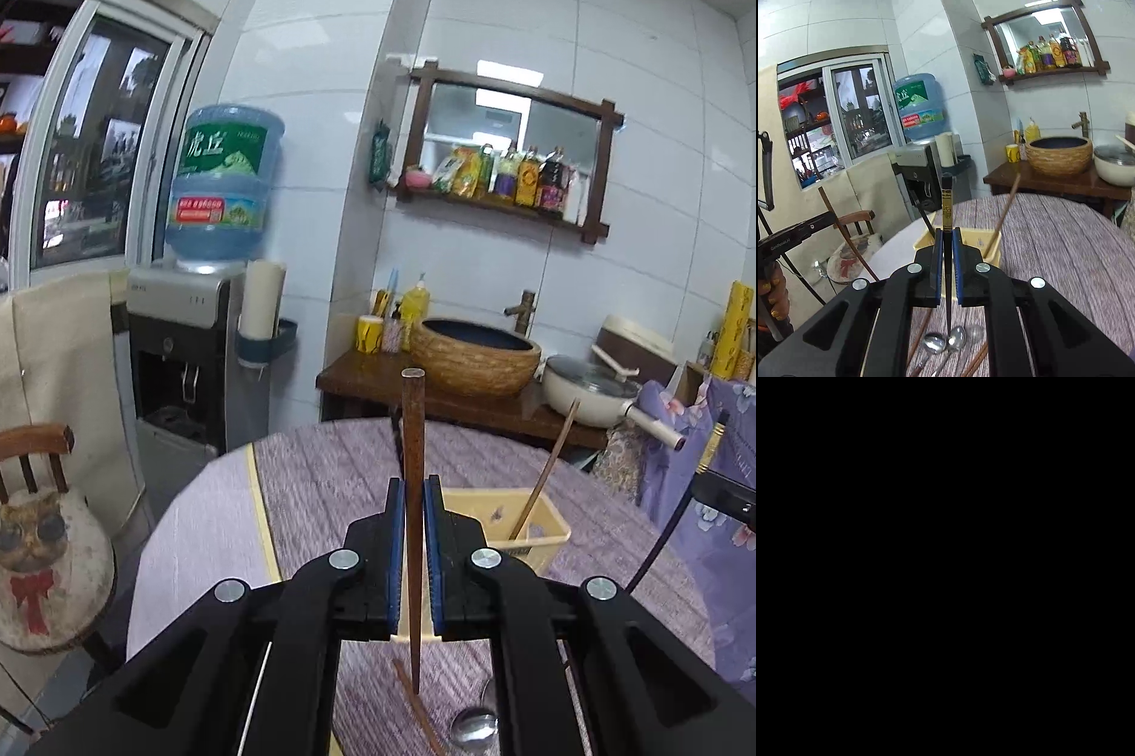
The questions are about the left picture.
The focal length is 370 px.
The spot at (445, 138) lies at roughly 110 centimeters from the camera.
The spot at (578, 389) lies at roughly 82 centimeters from the camera.
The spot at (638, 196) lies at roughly 98 centimeters from the camera.
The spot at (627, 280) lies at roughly 108 centimeters from the camera.
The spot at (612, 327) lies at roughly 100 centimeters from the camera.
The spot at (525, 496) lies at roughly 32 centimeters from the camera.
